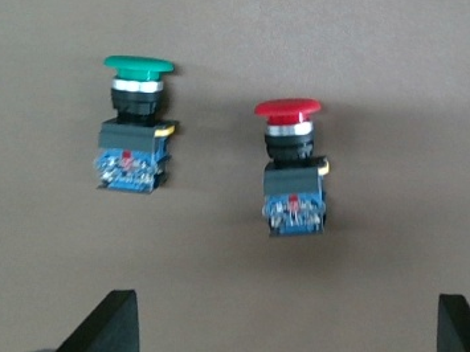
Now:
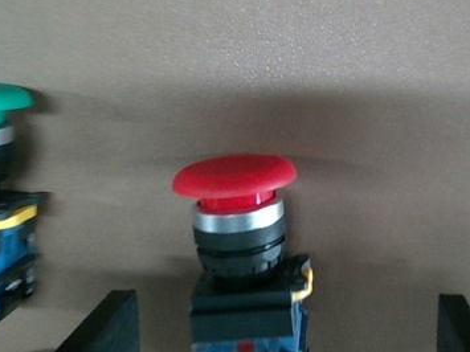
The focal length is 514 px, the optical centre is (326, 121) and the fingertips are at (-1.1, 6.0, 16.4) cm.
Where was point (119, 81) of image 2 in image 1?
[218, 57]
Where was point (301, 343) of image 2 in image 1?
[322, 197]
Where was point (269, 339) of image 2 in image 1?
[305, 194]
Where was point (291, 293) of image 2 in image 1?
[317, 169]
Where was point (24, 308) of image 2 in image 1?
[162, 188]
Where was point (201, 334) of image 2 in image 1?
[269, 190]
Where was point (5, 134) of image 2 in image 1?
[160, 85]
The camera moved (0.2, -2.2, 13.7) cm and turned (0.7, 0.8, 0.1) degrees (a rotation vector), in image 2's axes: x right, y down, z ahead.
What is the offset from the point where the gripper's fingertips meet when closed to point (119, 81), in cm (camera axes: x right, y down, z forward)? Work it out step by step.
Same point in image 1: (218, 57)
Lens distortion: small
With the camera's turn undone = (218, 57) rotated by (-0.7, -0.8, -0.1) degrees = (211, 63)
Shift in x = 211 − 119 = 92 px
Pixels from centre = 211 − 326 = -115 px
Depth = (focal length × move right − pixels from centre × move ahead) / shift = (514 × 0.2 − (-115) × 13.7) / 92 = (102.8 − (-1575.5)) / 92 = 1678.3 / 92 = 18.2 cm
Right of the camera = (x − centre x) × depth / focal length = (119 − 326) × 18.2 / 514 = -7.3 cm
Down from the camera = (y − centre y) × depth / focal length = (81 − 121) × 18.2 / 514 = -1.4 cm
From the fingertips = (right, down, depth) − fingertips = (-7.3, -1.4, 18.2) − (-1.1, 6.0, 16.4) = (-6.2, -7.4, 1.8) cm
Is that point where the fingertips would close? no
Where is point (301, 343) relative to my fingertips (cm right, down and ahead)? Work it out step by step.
Same point in image 1: (322, 197)
Lens distortion: small
With the camera's turn undone = (322, 197) rotated by (-0.7, -0.8, -0.1) degrees = (315, 203)
Shift in y = 203 − 343 = -140 px
Pixels from centre = 203 − 121 = 82 px
Depth = (focal length × move down − pixels from centre × move ahead) / shift = (514 × (-2.2) − 82 × 13.7) / (-140) = (-1130.8 − 1123.4) / (-140) = -2254.2 / (-140) = 16.1 cm
Right of the camera = (x − centre x) × depth / focal length = (301 − 326) × 16.1 / 514 = -0.8 cm
Down from the camera = (y − centre y) × depth / focal length = (343 − 121) × 16.1 / 514 = 7.0 cm
From the fingertips = (right, down, depth) − fingertips = (-0.8, 7.0, 16.1) − (-1.1, 6.0, 16.4) = (0.3, 1.0, -0.3) cm
Is that point where the fingertips would close? maybe
